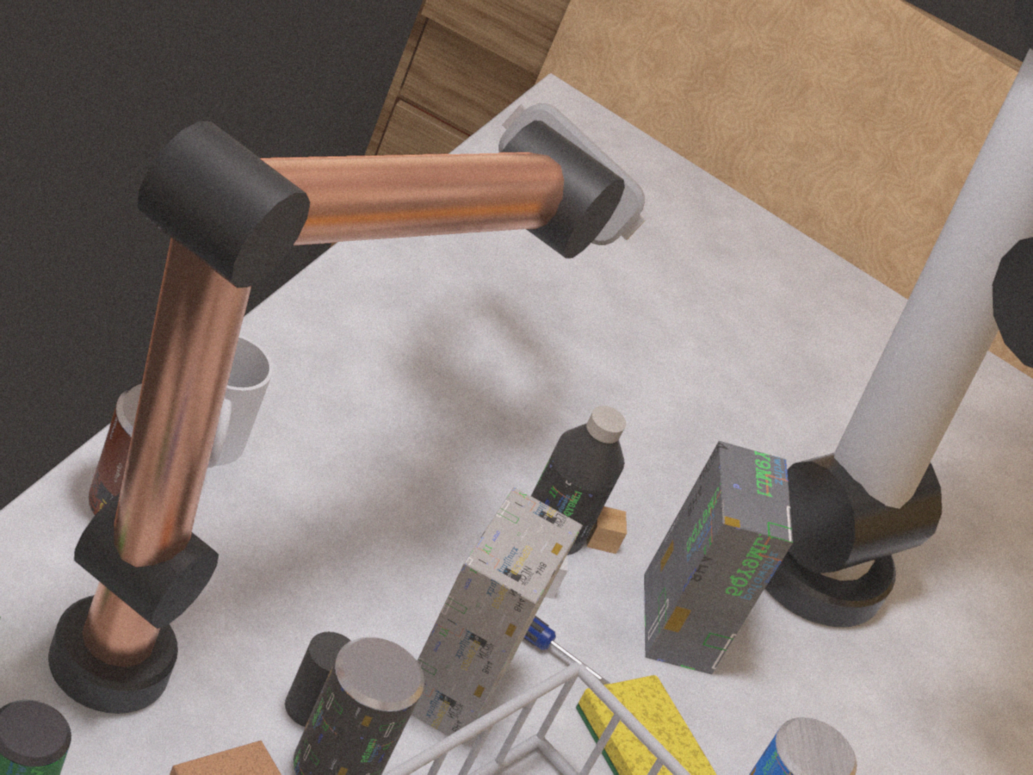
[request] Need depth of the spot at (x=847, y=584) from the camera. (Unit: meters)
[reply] 2.03 m
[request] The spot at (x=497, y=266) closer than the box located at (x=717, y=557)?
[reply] no
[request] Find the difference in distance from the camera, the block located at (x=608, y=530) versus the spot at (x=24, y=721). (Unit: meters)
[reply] 0.48 m
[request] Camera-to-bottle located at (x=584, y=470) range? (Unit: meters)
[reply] 1.92 m
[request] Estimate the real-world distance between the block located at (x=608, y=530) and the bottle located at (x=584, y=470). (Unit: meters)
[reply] 0.09 m
